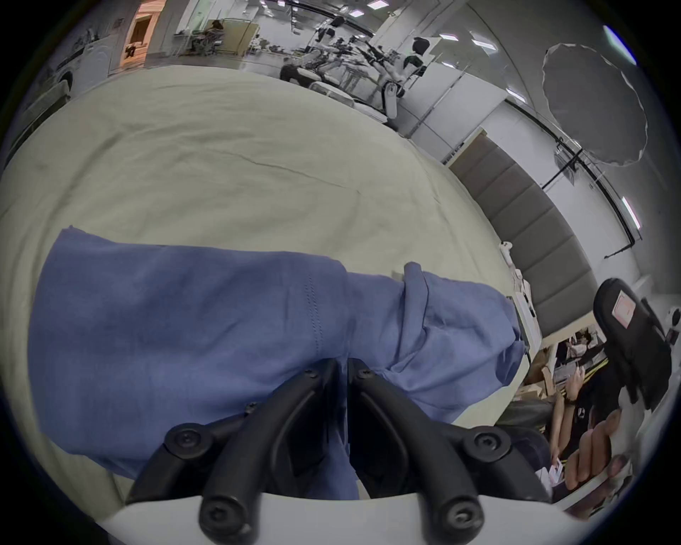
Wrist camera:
**Which would the camera see as farther away: point <294, 247> or point <266, 347>? Answer in JSON.**
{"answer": "point <294, 247>"}

**For this image, is point <391, 411> less than 10 cm away from the camera? Answer in JSON.**
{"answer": true}

**Depth check: is point <230, 208> in front of point <287, 326> from the camera's point of view? Answer in JSON.**
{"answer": false}

